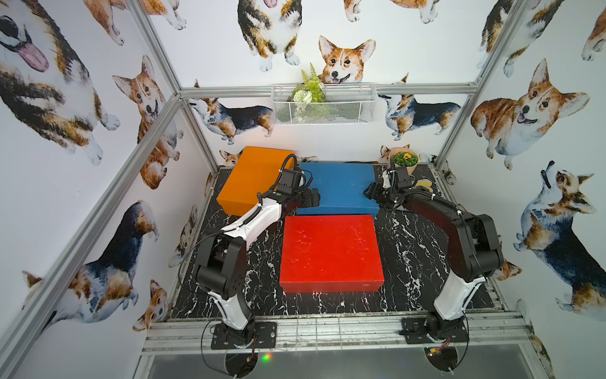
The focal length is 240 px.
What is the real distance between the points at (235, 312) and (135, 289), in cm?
36.4
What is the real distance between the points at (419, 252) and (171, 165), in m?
0.998
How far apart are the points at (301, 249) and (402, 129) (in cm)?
74.5
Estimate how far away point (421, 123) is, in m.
1.101
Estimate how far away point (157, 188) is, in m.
0.809
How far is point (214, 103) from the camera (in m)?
0.997
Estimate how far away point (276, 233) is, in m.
0.991
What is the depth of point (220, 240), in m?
0.513
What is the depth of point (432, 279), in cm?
86.4
